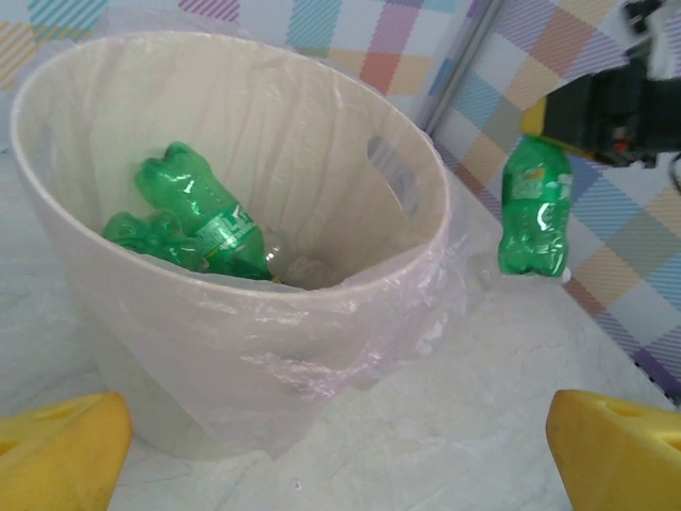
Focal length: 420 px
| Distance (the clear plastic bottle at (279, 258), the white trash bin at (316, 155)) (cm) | 11 |
